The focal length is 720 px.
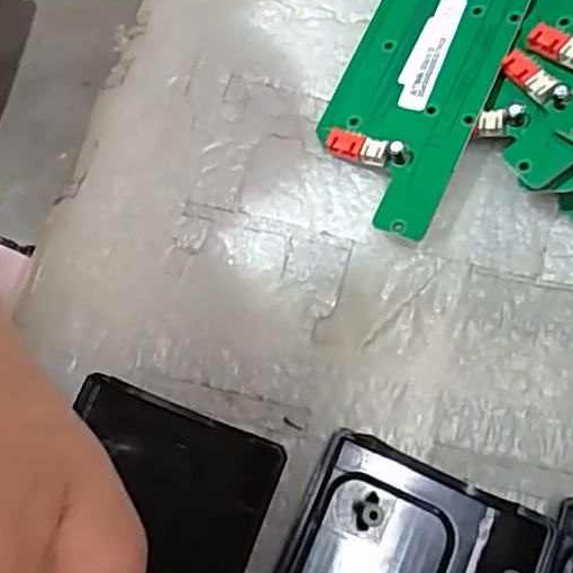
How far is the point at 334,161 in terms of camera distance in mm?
258

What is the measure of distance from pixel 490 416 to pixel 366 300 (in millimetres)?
55

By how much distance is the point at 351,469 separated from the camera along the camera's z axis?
22.8 cm

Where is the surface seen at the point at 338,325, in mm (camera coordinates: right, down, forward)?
(18, 13, 245)

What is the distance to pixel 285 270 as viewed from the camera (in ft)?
0.817

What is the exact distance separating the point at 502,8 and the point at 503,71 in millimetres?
29

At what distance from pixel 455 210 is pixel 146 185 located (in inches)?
4.34

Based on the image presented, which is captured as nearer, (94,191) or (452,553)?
(452,553)

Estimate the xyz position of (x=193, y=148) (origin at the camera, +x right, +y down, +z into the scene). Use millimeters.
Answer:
(-34, -50, 261)

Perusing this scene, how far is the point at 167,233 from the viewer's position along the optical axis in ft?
0.828

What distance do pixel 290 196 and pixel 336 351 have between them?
5.7 cm

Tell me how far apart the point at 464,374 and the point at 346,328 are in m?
0.041

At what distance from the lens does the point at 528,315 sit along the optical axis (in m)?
0.242

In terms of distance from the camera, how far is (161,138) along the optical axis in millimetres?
263

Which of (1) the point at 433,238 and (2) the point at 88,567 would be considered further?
(1) the point at 433,238

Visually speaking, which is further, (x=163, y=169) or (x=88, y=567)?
(x=163, y=169)

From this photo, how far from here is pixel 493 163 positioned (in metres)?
0.256

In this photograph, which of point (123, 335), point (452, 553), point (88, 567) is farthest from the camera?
point (123, 335)

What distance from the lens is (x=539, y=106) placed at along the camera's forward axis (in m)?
0.240

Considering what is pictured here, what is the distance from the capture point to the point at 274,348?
9.55 inches

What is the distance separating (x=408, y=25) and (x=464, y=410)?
0.141 meters

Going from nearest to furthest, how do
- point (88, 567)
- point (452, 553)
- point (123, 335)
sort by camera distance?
point (88, 567)
point (452, 553)
point (123, 335)

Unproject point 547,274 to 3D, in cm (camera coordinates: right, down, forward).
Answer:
(9.0, -0.4, 24.6)
